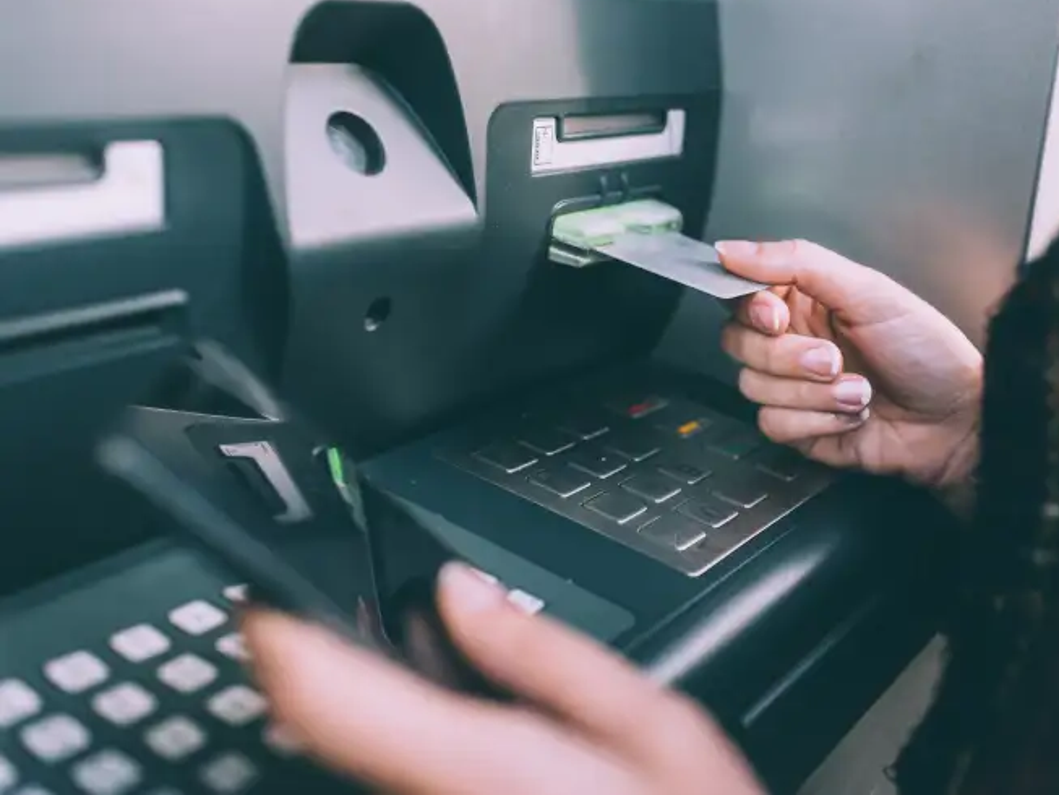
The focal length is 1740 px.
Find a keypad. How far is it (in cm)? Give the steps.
Position in the image: (644, 471)
Edges: (446, 435), (816, 494)
Size in the image = sqrt((816 - 446)**2 + (494 - 435)**2) = 375 px
Physical size ~ 11.5 cm
Depth = focal length * physical size / size in the image = 1740 * 11.5 / 375 = 53.4 cm
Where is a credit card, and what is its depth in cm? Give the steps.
Position in the image: (680, 263)
Edges: (600, 245), (763, 289)
Size in the image = sqrt((763 - 600)**2 + (289 - 245)**2) = 169 px
Physical size ~ 5.2 cm
Depth = focal length * physical size / size in the image = 1740 * 5.2 / 169 = 53.5 cm
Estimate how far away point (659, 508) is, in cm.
50.7
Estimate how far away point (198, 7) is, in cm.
41.9
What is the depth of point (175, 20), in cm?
41.6
